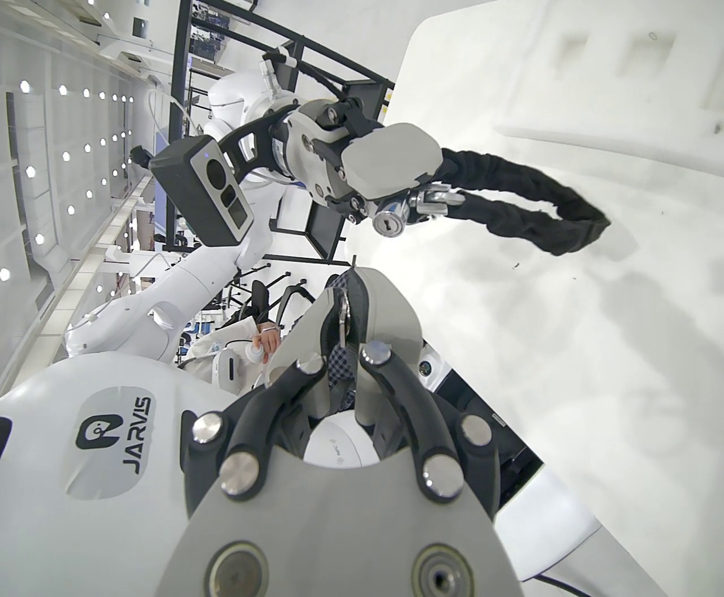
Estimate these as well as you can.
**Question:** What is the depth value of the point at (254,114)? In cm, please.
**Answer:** 22.9

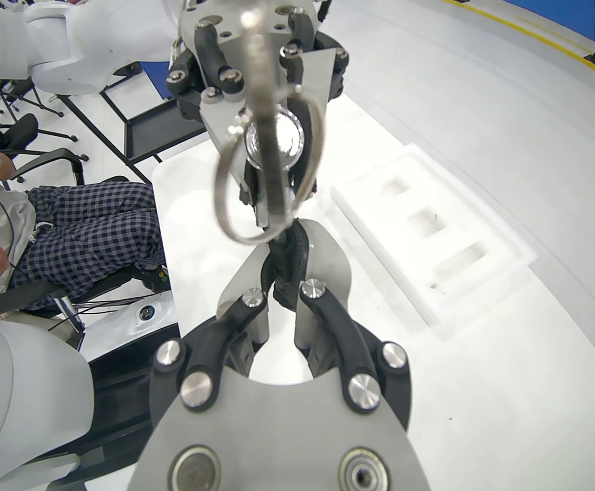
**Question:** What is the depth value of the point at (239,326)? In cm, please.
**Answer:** 7.8

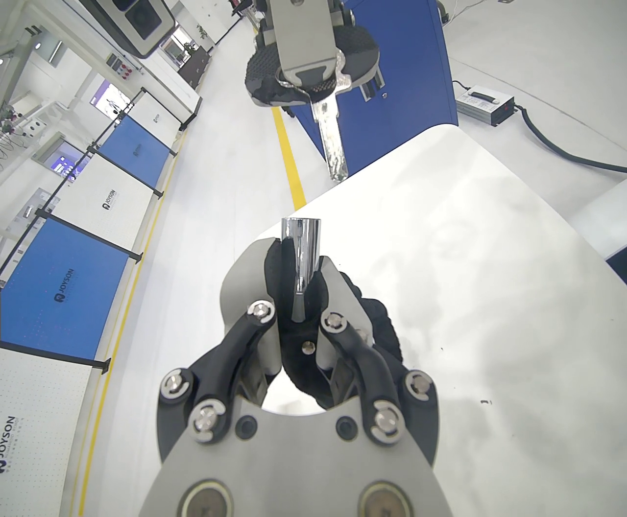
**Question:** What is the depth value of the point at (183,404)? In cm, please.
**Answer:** 6.6

